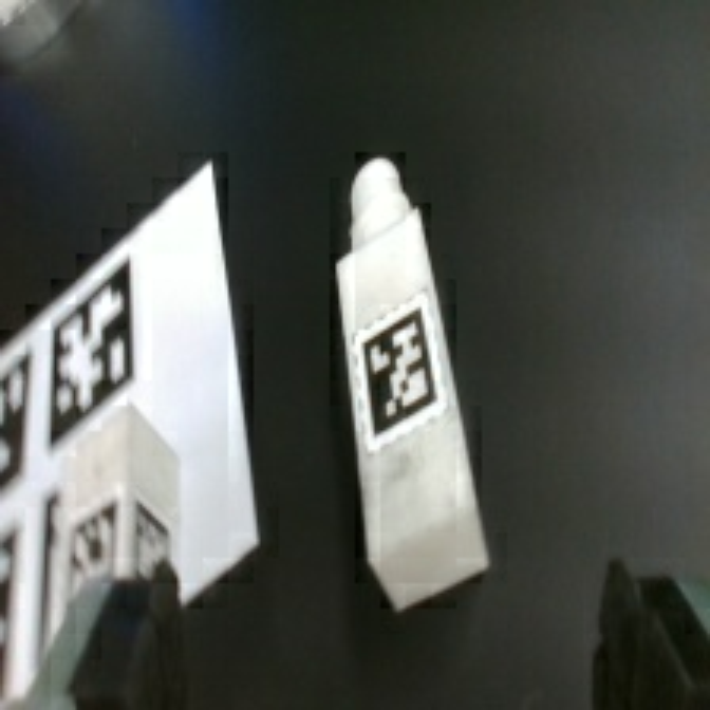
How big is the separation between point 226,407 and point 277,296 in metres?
0.04

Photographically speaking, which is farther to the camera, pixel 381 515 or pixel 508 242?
pixel 508 242

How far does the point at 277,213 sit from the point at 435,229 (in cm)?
7.7

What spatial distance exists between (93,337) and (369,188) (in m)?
0.15

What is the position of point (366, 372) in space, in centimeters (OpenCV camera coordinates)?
(0.2, 0.4, 15.9)

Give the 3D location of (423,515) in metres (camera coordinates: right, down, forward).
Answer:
(0.018, 0.026, 0.139)

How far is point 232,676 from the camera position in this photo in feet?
0.57

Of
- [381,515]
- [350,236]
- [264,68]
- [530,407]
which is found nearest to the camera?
[381,515]

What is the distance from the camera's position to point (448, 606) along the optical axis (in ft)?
0.51

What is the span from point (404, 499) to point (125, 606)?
0.08m

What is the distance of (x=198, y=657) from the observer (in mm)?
179

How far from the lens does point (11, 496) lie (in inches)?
9.12

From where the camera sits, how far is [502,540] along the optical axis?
0.517 feet

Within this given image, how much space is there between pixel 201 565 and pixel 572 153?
6.55 inches

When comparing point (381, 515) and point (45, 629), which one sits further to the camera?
point (45, 629)

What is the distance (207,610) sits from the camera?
18.3cm

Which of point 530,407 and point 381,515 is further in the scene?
point 530,407

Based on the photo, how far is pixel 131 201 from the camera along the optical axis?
0.897 feet

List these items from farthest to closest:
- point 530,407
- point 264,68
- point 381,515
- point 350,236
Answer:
point 264,68 → point 350,236 → point 530,407 → point 381,515

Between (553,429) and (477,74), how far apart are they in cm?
10.1

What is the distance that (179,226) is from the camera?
9.99 inches

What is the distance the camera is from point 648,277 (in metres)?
0.17

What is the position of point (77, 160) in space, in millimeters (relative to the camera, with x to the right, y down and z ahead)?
(-170, -64, 303)
